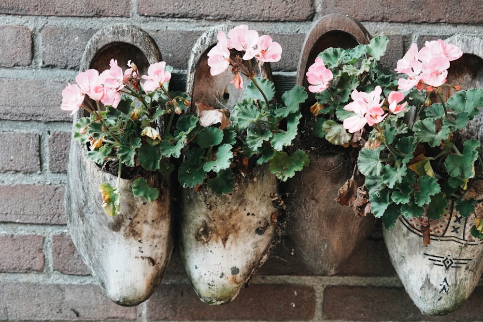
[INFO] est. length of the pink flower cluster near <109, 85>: 4.3 inches
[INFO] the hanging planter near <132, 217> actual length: 12.1 inches
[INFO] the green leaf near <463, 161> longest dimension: 1.7 inches
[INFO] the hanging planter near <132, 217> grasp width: 4.4 inches
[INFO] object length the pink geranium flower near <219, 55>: 1.7 inches
